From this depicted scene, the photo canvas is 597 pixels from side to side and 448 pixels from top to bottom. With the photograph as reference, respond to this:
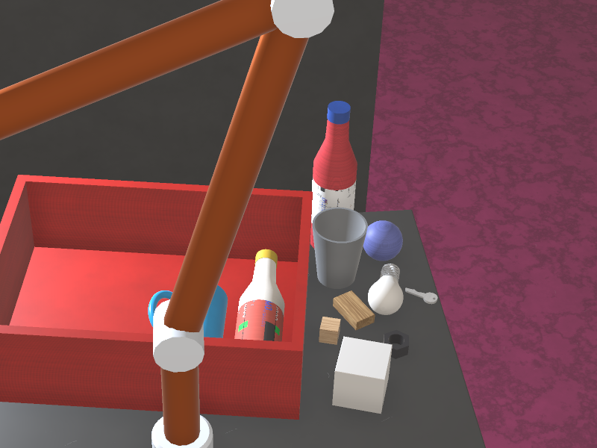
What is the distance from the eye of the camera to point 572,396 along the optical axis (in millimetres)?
2601

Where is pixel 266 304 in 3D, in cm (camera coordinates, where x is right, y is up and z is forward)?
(-4.1, -10.3, 160.0)

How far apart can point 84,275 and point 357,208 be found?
721mm

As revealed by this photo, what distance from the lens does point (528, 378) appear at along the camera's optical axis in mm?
2638

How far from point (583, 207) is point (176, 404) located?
6.211 ft

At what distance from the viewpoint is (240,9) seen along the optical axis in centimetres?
109.2

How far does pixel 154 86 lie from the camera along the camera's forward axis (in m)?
2.079

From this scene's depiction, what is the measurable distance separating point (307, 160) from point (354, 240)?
1.910ft

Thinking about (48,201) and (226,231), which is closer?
(226,231)

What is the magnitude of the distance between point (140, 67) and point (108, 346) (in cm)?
46.7

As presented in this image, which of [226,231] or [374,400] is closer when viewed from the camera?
[226,231]

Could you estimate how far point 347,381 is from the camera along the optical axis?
1.521m

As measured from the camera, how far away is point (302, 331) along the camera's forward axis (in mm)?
1483

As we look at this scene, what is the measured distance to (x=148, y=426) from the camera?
4.979 ft

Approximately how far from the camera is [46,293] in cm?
168.6

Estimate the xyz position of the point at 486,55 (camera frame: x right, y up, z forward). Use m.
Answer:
(0.544, 0.486, 3.611)

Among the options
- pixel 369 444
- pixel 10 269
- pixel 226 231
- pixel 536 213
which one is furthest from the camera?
pixel 536 213
